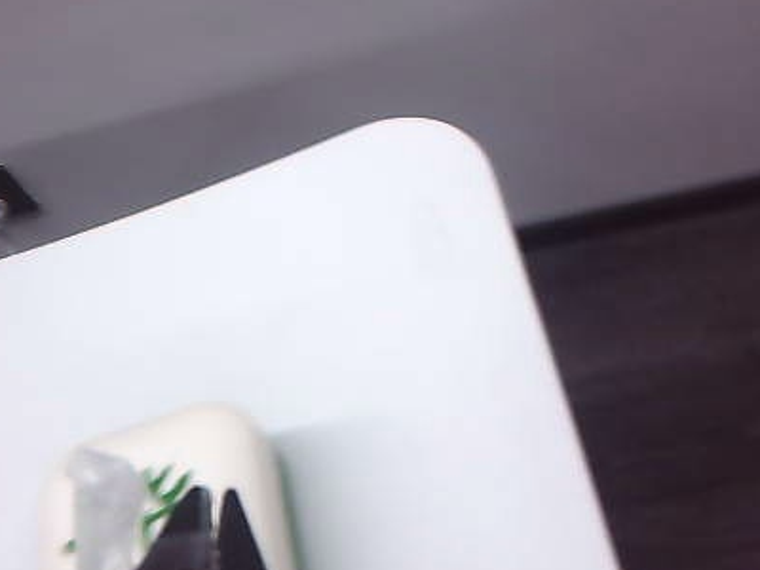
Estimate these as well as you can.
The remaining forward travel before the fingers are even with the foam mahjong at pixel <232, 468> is 0.145 m.
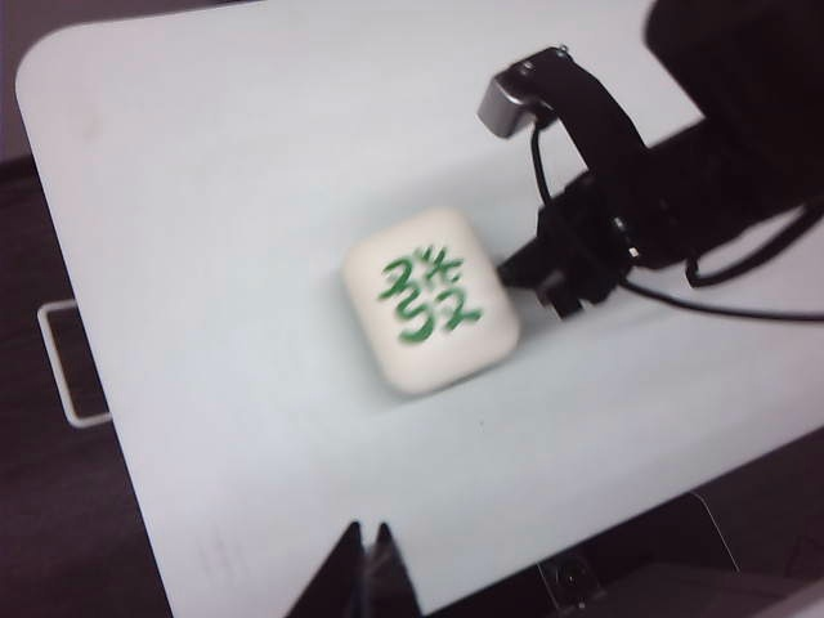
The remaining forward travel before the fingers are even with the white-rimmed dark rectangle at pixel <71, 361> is 0.261 m.
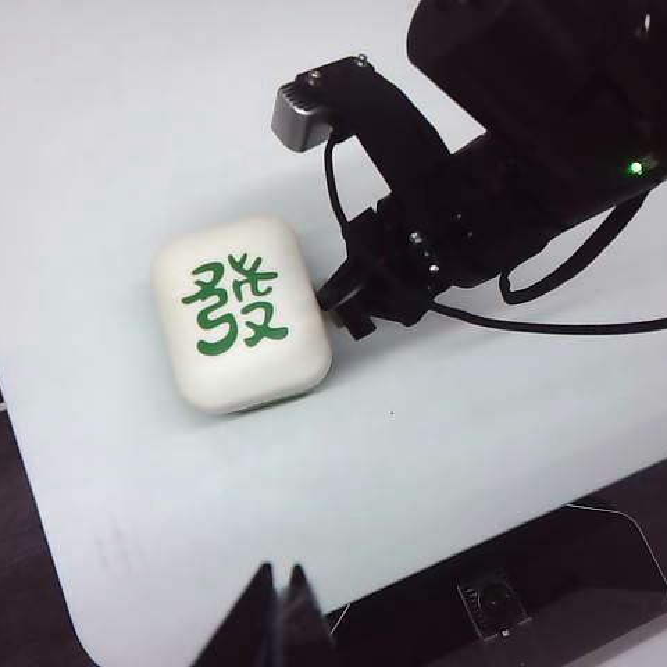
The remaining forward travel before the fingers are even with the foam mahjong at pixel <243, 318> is 0.235 m.
